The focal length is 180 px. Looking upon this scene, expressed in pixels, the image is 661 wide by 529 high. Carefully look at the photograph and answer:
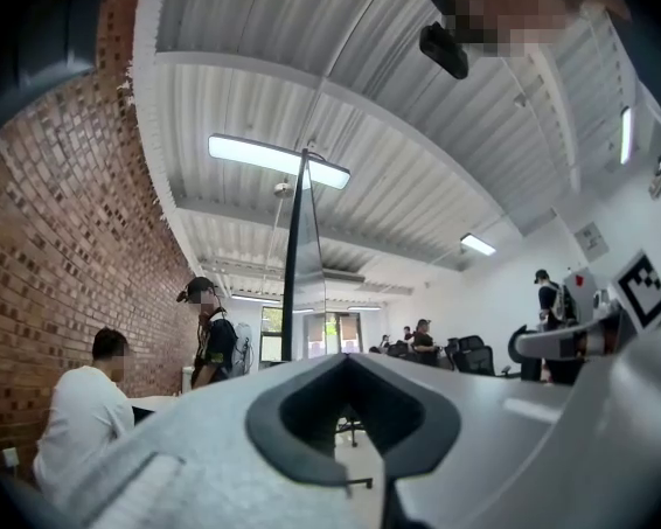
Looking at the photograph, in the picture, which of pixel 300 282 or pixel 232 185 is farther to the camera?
pixel 232 185

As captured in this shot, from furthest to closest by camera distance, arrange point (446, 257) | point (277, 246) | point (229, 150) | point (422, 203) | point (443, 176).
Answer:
point (446, 257)
point (277, 246)
point (422, 203)
point (443, 176)
point (229, 150)

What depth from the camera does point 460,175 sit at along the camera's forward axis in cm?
136.8

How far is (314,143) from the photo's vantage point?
135.7cm

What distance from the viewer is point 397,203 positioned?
1.976m

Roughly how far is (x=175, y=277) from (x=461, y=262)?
16.358ft

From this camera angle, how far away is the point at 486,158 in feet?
4.335

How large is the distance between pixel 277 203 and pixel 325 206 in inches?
21.88

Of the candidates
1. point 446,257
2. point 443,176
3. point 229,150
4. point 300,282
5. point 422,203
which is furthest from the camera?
point 446,257

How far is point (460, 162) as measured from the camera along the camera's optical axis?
1.429m

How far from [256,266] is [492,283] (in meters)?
4.460

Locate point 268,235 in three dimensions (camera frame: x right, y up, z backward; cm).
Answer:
(-88.8, 41.6, -241.9)

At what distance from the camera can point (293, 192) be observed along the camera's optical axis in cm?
145.1

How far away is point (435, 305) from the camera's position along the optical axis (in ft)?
11.677

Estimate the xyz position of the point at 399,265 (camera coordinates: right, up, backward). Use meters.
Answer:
(1.326, -0.020, -3.224)

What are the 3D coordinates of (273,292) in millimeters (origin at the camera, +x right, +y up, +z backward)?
(-1274, -628, -3841)

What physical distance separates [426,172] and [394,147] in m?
0.479

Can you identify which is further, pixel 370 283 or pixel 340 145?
pixel 370 283

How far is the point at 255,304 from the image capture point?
3.782 m

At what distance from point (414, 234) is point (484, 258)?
6.243 feet

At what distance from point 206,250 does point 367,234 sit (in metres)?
2.647

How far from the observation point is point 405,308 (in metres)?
4.176

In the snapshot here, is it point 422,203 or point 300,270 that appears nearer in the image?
point 300,270
